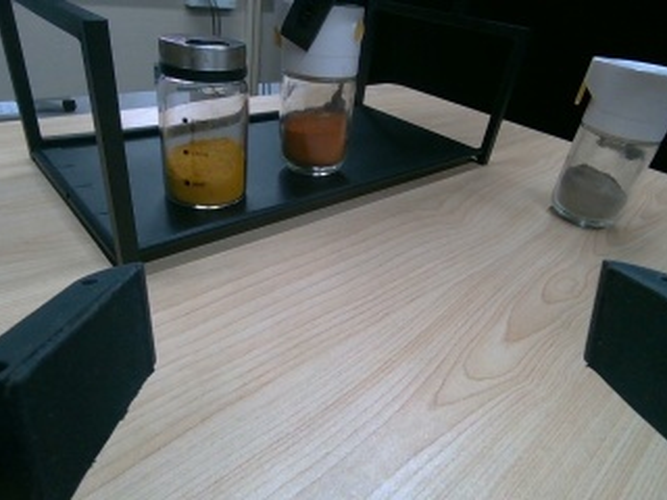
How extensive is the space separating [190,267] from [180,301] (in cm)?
3.7

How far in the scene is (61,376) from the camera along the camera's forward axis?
0.062 m

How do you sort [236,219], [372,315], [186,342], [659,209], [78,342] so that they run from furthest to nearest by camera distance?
[659,209], [236,219], [372,315], [186,342], [78,342]

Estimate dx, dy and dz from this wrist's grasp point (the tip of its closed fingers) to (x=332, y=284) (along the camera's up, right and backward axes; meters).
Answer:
(-0.015, -0.007, -0.189)

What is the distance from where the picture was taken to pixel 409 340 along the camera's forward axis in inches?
10.48

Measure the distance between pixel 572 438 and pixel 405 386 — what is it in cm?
8.3

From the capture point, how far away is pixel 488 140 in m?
0.553

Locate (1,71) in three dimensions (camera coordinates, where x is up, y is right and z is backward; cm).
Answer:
(54.6, -101.8, -134.7)

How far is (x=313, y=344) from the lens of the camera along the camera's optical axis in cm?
25.2

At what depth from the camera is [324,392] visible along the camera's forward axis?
22.5cm

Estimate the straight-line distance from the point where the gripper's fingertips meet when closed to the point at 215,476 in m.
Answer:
0.121

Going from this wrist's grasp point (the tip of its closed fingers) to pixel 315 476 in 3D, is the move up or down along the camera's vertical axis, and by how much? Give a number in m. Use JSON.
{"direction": "down", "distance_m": 0.087}

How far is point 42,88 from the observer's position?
1435 mm

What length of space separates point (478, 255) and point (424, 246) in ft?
0.145

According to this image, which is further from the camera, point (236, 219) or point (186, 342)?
point (236, 219)

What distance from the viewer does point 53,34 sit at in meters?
1.366

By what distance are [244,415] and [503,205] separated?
13.95 inches

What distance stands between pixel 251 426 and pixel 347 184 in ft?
0.924

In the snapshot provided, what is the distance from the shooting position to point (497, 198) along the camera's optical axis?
476 millimetres

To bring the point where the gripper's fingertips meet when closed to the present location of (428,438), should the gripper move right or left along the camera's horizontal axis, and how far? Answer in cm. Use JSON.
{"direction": "right", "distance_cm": 3.8}

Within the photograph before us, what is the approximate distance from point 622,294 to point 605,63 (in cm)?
39.4

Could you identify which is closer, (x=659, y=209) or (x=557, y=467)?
(x=557, y=467)

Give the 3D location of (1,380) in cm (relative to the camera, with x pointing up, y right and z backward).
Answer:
(-1.6, -4.0, -5.3)

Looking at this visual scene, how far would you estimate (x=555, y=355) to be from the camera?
0.894 feet

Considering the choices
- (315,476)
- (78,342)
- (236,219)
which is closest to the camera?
(78,342)

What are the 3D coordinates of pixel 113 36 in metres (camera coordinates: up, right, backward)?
(0.710, -0.731, -1.475)

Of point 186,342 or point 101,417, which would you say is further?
point 186,342
